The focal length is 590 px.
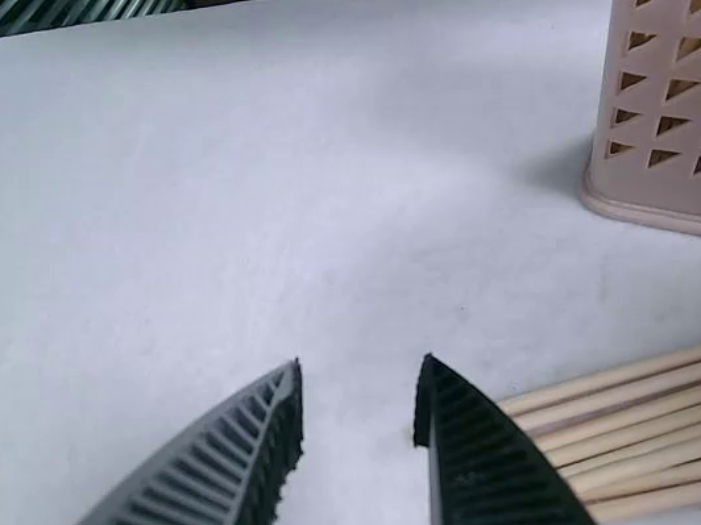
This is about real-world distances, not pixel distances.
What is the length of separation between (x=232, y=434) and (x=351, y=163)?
0.723 ft

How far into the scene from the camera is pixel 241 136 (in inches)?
13.51

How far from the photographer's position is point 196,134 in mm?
352

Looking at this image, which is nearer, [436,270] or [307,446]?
[307,446]

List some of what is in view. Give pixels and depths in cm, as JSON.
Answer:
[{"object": "basket", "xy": [689, 80], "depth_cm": 19.8}]

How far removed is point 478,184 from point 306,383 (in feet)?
0.410

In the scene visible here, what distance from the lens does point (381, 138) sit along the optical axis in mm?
317

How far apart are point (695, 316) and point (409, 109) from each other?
0.175 metres

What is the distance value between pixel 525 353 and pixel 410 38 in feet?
0.747

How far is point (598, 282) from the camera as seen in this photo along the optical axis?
23.7cm

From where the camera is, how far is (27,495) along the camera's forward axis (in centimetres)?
22.6

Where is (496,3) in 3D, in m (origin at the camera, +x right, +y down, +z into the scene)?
(0.091, -0.162, 0.376)

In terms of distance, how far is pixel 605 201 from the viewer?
25.3cm

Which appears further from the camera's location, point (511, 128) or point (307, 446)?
point (511, 128)

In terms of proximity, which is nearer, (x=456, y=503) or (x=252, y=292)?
(x=456, y=503)

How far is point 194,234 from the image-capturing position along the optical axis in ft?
0.980

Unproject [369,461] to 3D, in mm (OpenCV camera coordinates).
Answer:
(7, 70, 209)

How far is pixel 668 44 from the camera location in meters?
0.190
